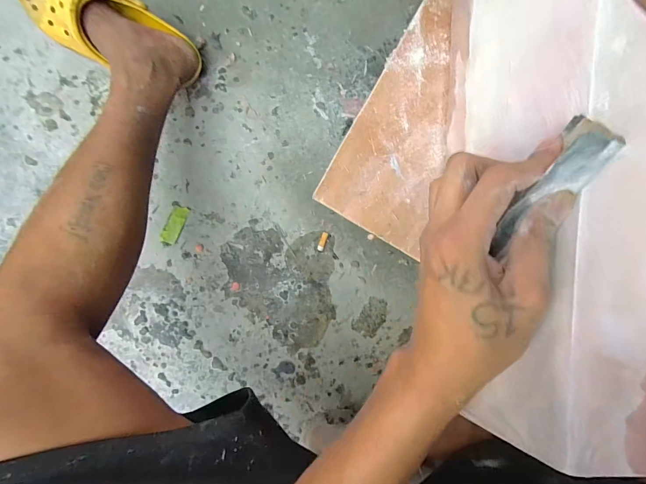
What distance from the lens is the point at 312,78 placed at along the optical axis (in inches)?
22.90

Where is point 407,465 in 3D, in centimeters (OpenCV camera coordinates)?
(4.8, 12.9, 19.7)

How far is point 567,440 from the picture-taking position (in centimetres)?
20.0

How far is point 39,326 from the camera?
28.8 centimetres

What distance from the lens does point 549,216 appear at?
196mm

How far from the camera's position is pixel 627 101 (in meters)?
0.203

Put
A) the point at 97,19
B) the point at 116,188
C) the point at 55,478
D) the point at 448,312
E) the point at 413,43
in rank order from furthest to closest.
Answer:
the point at 97,19
the point at 116,188
the point at 413,43
the point at 55,478
the point at 448,312

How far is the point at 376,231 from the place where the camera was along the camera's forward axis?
0.329 metres

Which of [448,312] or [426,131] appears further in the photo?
[426,131]

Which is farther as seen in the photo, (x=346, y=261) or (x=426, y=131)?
(x=346, y=261)

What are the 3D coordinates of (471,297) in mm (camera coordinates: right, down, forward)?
(79, 30, 181)

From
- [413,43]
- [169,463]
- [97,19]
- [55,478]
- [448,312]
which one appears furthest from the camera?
[97,19]

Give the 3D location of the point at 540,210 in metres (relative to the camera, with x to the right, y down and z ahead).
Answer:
(0.124, -0.018, 0.195)

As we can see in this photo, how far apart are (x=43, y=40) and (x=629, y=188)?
764mm

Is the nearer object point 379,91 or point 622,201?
point 622,201

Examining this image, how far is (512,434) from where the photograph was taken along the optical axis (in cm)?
23.1

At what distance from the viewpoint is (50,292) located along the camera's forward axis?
30.3cm

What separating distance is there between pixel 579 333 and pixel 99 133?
19.20 inches

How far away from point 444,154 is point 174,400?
21.35 inches

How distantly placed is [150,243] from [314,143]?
12.39 inches

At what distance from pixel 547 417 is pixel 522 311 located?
0.081 meters

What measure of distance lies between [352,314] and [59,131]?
561 millimetres

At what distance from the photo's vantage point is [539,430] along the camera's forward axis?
0.699 ft
